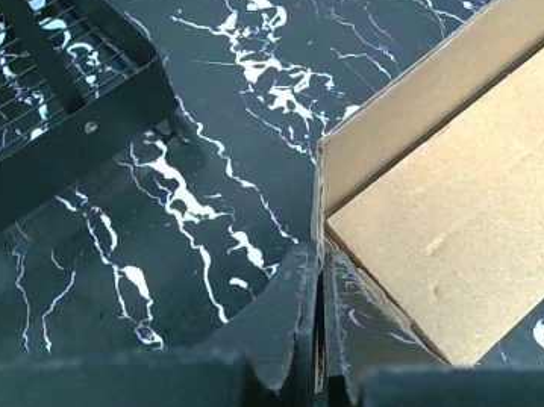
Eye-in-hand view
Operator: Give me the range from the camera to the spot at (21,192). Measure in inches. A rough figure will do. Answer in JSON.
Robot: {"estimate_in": 14}
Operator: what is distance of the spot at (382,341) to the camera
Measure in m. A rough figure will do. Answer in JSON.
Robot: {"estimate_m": 0.09}
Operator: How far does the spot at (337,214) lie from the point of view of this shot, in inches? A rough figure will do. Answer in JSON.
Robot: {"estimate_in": 7}
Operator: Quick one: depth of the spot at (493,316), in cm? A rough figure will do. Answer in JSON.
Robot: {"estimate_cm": 16}
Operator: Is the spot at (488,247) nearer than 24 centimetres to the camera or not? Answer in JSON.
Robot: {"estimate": true}
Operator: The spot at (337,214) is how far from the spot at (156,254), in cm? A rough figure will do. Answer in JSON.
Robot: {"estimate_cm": 23}
